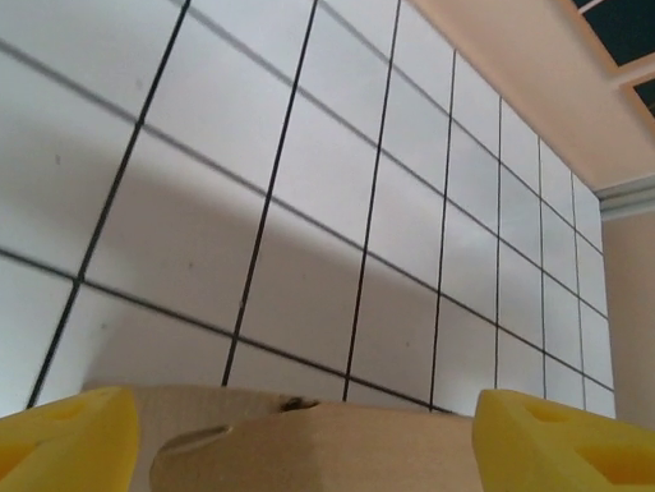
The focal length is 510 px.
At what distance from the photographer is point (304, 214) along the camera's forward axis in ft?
1.216

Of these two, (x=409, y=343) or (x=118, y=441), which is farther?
(x=409, y=343)

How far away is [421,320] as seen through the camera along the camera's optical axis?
1.453ft

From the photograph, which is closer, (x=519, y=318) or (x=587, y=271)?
(x=519, y=318)

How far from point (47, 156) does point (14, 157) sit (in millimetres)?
16

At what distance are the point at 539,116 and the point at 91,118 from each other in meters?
0.614

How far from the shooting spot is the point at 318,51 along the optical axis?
418mm

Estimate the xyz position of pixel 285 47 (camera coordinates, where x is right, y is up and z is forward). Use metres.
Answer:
(-0.033, 0.156, 0.391)

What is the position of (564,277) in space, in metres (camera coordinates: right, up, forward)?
(0.304, -0.040, 0.665)

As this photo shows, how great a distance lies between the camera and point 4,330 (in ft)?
0.737

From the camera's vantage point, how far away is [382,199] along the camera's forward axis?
43.8 cm

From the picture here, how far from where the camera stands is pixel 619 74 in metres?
0.638

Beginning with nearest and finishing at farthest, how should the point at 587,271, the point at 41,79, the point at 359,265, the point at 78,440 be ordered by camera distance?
the point at 78,440 < the point at 41,79 < the point at 359,265 < the point at 587,271

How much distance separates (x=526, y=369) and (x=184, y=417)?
40.0 cm

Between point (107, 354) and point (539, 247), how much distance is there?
0.534 meters

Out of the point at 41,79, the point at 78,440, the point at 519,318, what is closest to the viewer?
the point at 78,440

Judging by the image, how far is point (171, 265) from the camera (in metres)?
0.290

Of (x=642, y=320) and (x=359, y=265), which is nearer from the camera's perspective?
(x=359, y=265)

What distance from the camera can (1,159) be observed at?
23.6 centimetres

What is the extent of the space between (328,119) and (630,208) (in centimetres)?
65.1

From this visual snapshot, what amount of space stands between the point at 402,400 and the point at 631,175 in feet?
2.072

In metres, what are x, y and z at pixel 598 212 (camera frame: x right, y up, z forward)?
(0.418, 0.052, 0.801)

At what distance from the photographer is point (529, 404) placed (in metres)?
0.086
